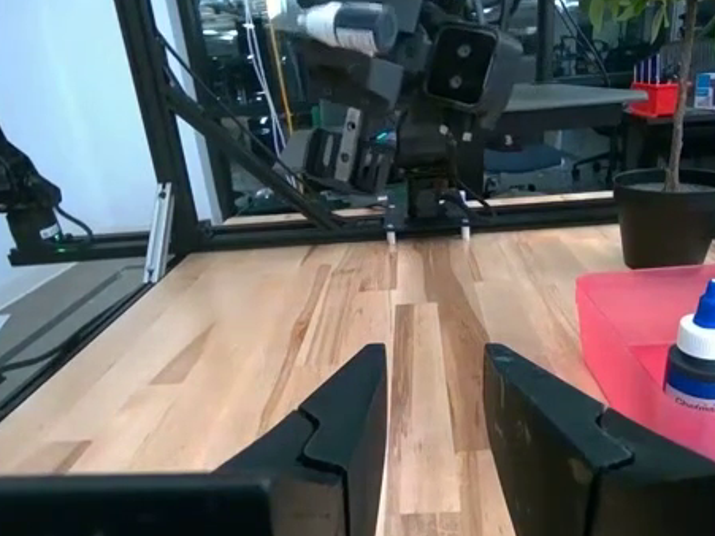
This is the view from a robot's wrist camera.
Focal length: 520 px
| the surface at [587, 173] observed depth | 134in |
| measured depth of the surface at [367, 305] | 22in |
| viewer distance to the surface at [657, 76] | 96in |
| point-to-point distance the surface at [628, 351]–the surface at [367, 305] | 12in |
